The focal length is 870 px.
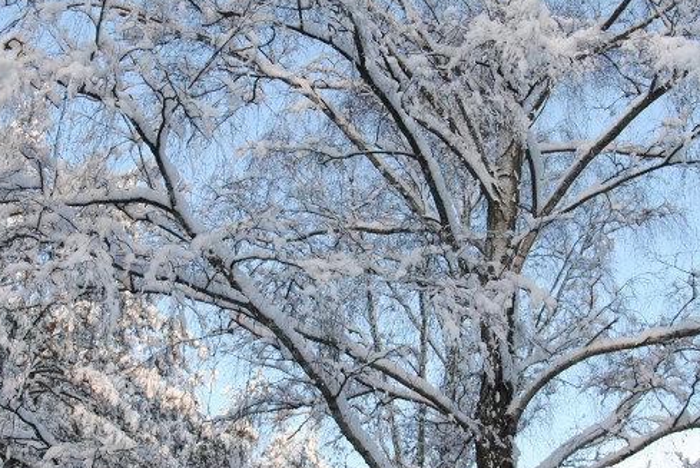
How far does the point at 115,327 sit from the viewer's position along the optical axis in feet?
10.9

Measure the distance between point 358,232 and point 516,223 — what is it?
4.03 feet

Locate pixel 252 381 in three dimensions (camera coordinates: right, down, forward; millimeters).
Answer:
(-535, 810, 4752)

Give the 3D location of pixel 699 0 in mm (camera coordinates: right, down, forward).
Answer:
(1760, -1174, 4456)

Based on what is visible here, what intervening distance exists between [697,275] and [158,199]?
2864 millimetres

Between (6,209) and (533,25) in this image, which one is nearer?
(6,209)

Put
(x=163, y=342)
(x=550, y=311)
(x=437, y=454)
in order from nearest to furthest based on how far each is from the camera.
1. (x=163, y=342)
2. (x=550, y=311)
3. (x=437, y=454)

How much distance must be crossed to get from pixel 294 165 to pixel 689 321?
2433 mm

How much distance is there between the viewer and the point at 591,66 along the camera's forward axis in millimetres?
4882

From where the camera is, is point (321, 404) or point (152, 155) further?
point (321, 404)

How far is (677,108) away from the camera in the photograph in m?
4.77

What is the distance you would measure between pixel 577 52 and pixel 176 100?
6.29 ft

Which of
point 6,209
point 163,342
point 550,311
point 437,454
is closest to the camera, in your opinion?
point 6,209

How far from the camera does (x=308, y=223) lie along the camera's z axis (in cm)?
460

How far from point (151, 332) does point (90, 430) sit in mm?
6920

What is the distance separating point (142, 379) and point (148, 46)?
663 cm

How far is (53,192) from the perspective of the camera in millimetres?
3462

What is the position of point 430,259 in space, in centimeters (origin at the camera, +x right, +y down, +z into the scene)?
(43, 14, 466)

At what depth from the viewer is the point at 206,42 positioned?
421 centimetres

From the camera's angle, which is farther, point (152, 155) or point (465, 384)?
point (465, 384)

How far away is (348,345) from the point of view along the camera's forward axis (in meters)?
4.08

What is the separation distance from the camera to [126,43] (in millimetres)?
3650

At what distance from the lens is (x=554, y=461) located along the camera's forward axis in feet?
15.9
